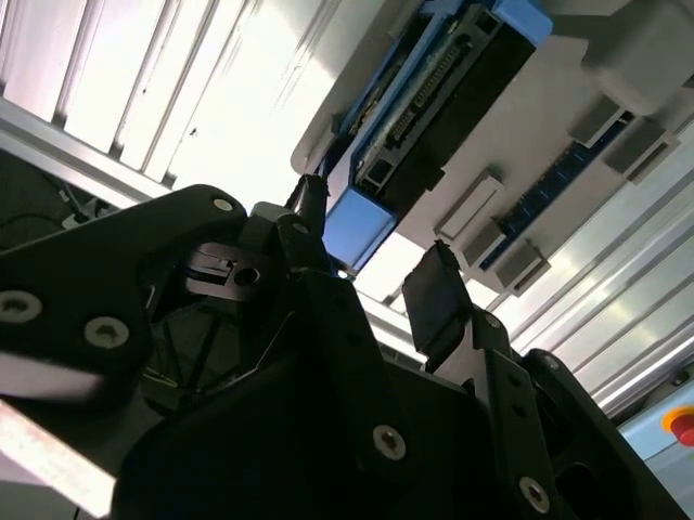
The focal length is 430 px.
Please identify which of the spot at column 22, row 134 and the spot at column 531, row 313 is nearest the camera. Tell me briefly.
The spot at column 22, row 134 is nearer.
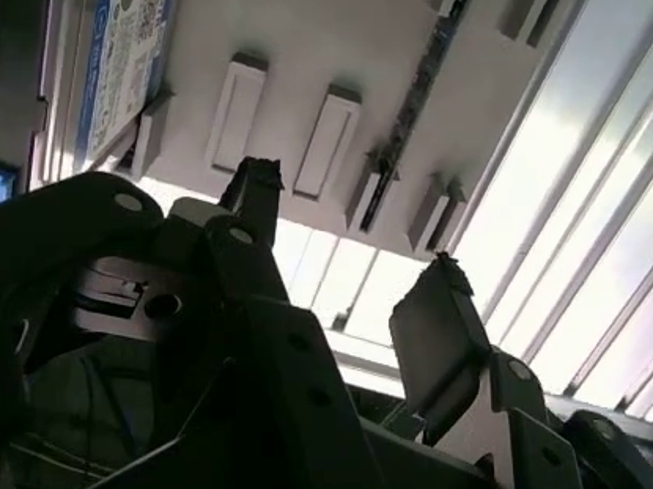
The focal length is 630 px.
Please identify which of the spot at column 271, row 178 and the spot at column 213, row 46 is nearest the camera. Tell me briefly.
The spot at column 271, row 178 is nearer.
